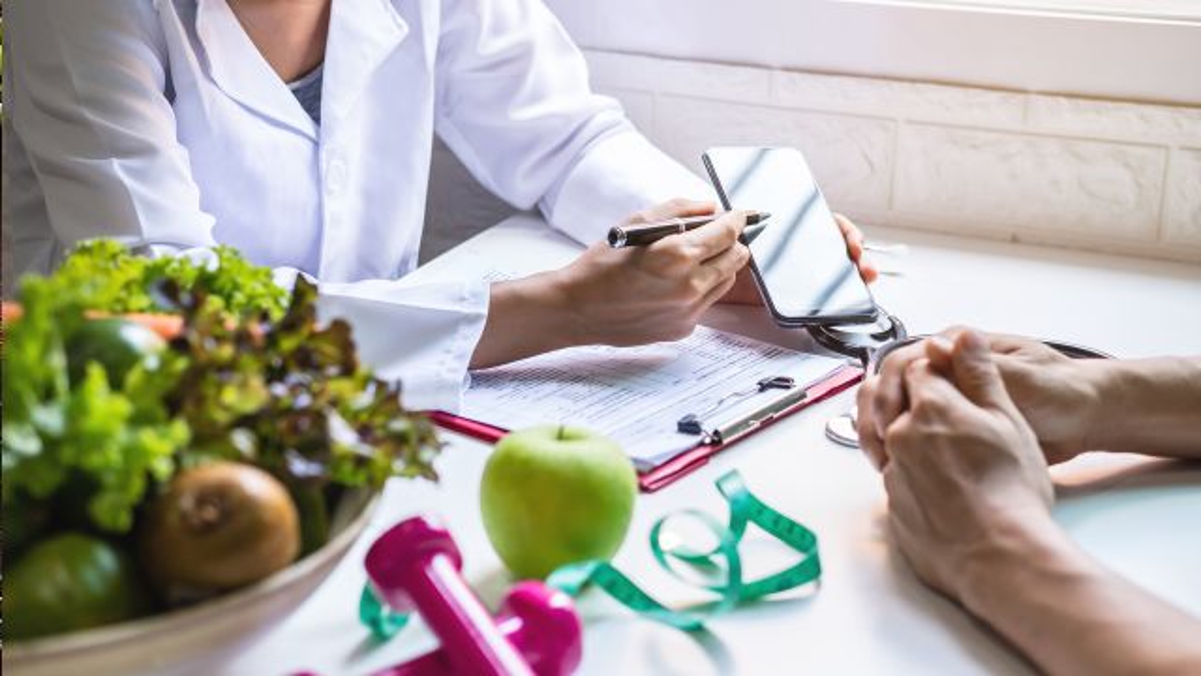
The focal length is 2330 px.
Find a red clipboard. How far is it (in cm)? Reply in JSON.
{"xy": [685, 457], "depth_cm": 139.0}
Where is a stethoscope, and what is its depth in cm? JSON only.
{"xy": [882, 346], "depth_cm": 148.2}
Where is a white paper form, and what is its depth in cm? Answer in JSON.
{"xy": [638, 387], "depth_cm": 149.3}
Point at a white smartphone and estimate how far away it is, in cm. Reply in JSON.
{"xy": [790, 237], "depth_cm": 163.0}
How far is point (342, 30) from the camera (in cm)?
172.7
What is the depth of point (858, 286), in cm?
161.7
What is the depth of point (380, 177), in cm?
179.9
